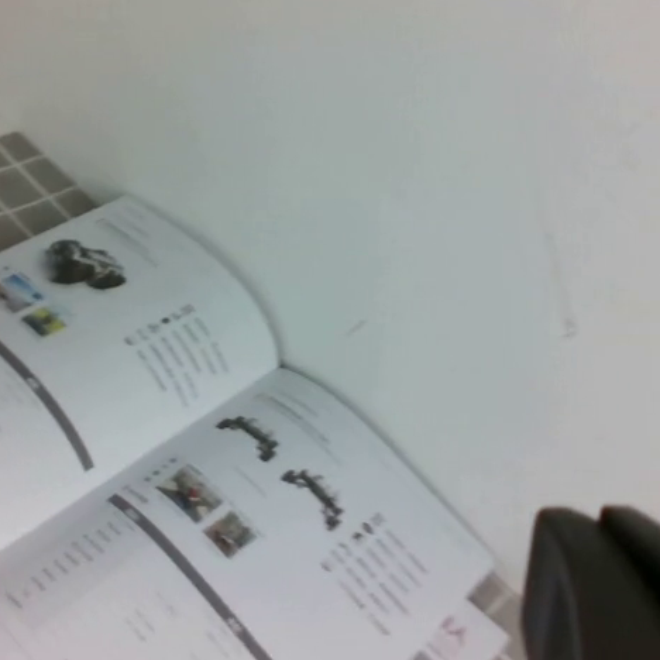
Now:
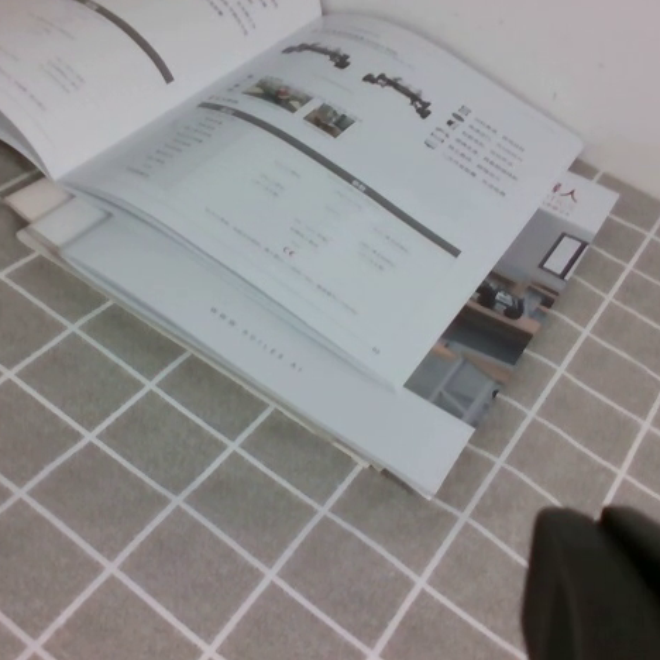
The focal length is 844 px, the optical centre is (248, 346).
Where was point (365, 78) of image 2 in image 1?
[285, 476]
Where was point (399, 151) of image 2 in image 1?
[292, 577]
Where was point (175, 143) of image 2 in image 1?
[64, 560]
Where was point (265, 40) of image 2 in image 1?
[203, 405]
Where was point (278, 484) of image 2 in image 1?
out of view
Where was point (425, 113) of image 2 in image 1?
[333, 523]
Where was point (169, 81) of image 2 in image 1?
[88, 468]
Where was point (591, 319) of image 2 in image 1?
out of view
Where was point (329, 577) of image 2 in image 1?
out of view
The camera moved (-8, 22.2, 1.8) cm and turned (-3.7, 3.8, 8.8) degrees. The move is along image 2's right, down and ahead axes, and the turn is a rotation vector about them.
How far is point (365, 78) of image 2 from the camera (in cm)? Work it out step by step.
Same point in image 1: (285, 476)
Lens distortion: small
Corrected for the turn = (285, 476) rotated by (3.7, -3.8, -8.8) degrees = (244, 418)
Parallax in y = 418 - 78 = 340 px
Pixels from centre = 418 - 346 = 72 px
Depth = (focal length × move down - pixels from centre × move ahead) / parallax = (844 × 22.2 - 72 × 1.8) / 340 = (18736.8 - 129.6) / 340 = 18607.2 / 340 = 54.7 cm
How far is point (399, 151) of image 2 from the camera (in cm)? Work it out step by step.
Same point in image 1: (292, 577)
Lens distortion: small
Corrected for the turn = (292, 577) rotated by (3.7, -3.8, -8.8) degrees = (266, 514)
Parallax in y = 514 - 151 = 363 px
Pixels from centre = 514 - 346 = 168 px
Depth = (focal length × move down - pixels from centre × move ahead) / parallax = (844 × 22.2 - 168 × 1.8) / 363 = (18736.8 - 302.4) / 363 = 18434.4 / 363 = 50.8 cm
